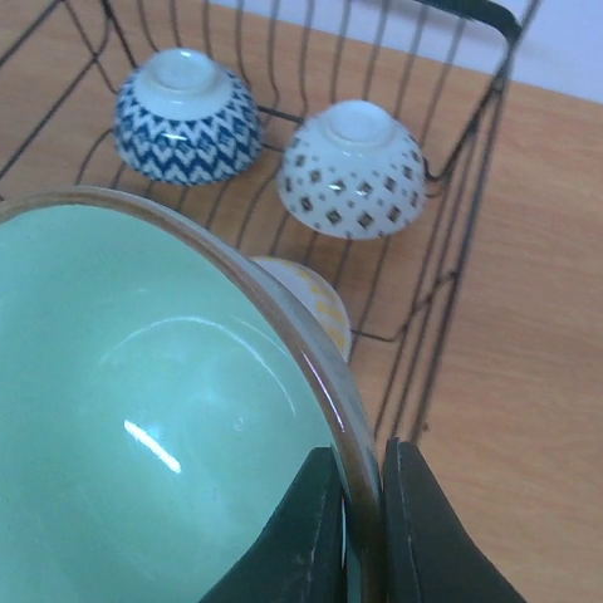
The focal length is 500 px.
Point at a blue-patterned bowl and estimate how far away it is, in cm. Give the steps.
Position in the image: (187, 128)
Endpoints: (115, 111), (259, 122)
Apparent span = √((259 − 115)² + (122 − 111)²) = 144 px
True span ≈ 10.2 cm
Distance = focal length × true span ÷ apparent span = 500 × 10.2 ÷ 144 = 35.4 cm
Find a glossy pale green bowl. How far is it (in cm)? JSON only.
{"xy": [151, 390], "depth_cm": 13.4}
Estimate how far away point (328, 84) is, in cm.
47.4
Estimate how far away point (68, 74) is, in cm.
44.7
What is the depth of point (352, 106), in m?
0.35
